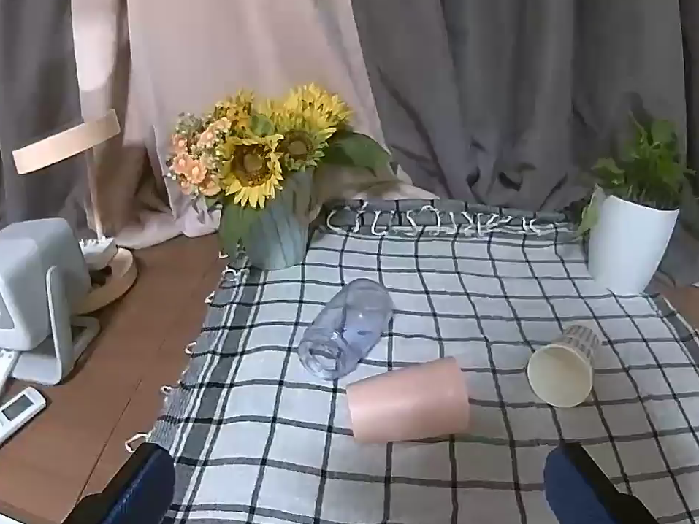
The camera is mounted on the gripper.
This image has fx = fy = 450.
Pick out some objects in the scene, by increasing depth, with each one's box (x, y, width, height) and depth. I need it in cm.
paper cup: [347, 358, 123, 85], 39.4 cm
paper cup: [527, 323, 75, 84], 44.1 cm
sunflower bouquet: [168, 84, 221, 168], 52.9 cm
white potted plant: [581, 118, 111, 177], 54.4 cm
plastic bottle: [297, 279, 97, 101], 55.6 cm
gray flower vase: [242, 170, 71, 100], 66.7 cm
wooden desk lamp: [12, 109, 125, 206], 67.8 cm

